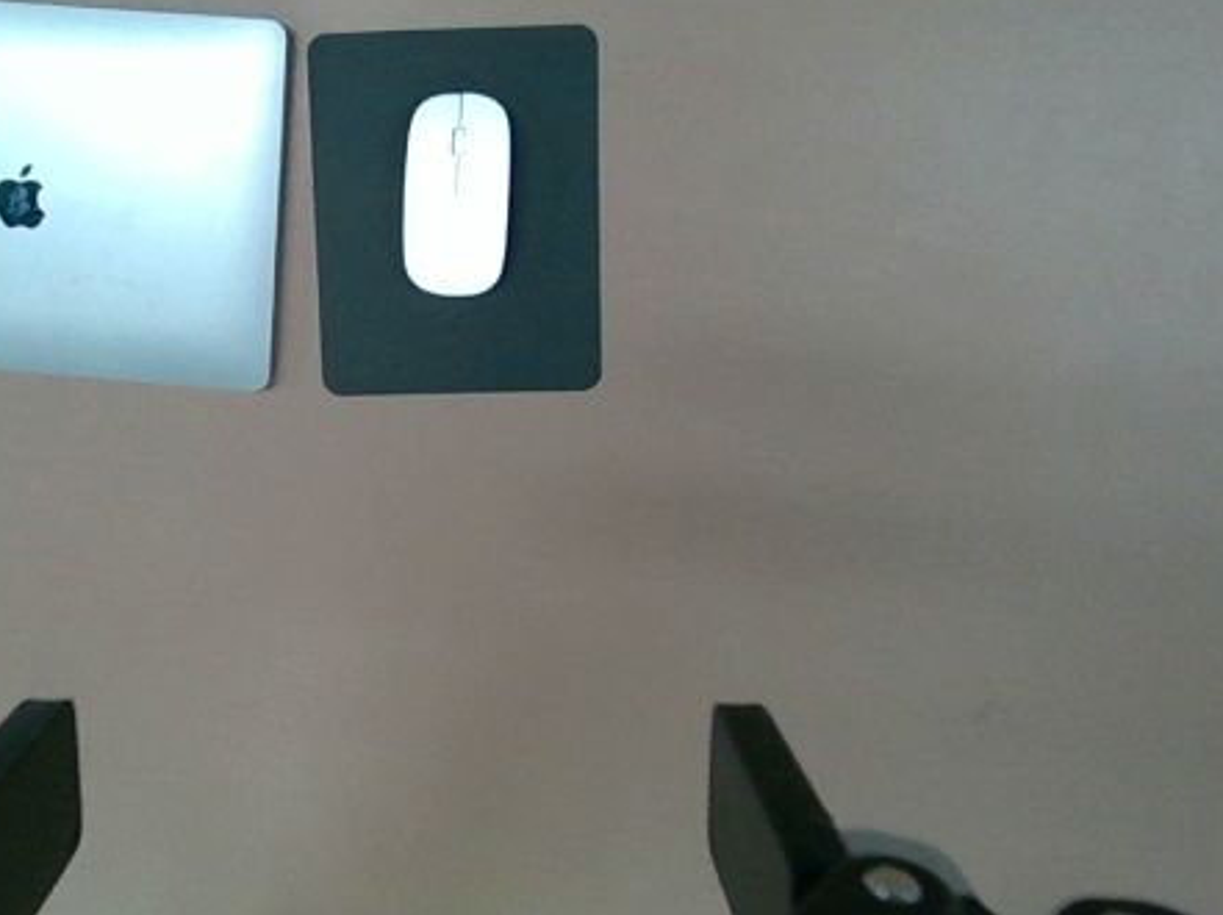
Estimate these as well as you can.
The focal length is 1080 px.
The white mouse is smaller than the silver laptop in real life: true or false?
true
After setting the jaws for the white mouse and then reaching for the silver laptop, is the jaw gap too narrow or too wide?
too narrow
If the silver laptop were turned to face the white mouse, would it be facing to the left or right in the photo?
right
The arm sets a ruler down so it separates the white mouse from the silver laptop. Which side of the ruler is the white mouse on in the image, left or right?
right
